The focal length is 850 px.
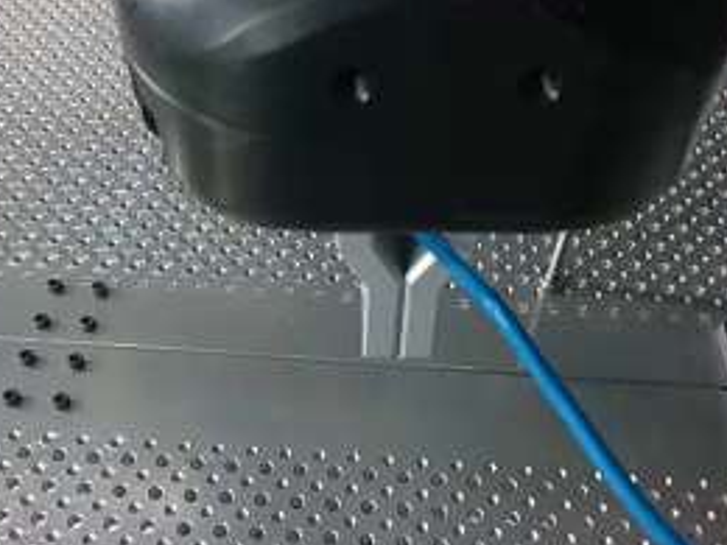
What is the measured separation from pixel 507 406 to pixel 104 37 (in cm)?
50.2

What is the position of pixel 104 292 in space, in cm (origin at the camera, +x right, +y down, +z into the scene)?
(-17.5, 1.3, 56.9)

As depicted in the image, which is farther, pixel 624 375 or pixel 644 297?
pixel 644 297

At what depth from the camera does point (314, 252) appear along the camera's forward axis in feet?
1.98

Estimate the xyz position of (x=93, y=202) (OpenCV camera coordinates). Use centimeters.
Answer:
(-20.0, -5.2, 62.7)

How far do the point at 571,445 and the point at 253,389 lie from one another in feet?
0.64

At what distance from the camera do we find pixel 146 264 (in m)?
0.59

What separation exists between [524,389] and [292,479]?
0.16m

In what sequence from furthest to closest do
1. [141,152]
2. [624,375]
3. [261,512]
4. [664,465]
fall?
[141,152] → [624,375] → [664,465] → [261,512]

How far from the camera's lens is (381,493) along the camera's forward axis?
1.576 feet

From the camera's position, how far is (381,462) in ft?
1.62

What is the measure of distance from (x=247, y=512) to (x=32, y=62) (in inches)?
18.63

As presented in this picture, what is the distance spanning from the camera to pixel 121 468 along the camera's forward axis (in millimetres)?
481

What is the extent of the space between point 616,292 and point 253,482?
0.925 feet

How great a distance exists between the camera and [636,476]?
49.6 centimetres

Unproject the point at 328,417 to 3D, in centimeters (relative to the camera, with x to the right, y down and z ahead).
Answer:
(-2.1, 8.8, 51.2)

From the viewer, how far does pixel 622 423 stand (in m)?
0.52

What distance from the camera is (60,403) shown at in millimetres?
504

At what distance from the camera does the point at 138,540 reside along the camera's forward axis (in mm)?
454

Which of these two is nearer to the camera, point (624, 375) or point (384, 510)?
point (384, 510)

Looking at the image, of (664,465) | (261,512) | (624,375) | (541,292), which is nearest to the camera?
(261,512)

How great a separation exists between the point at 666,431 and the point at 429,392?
0.472 feet

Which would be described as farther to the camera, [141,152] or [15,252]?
[141,152]
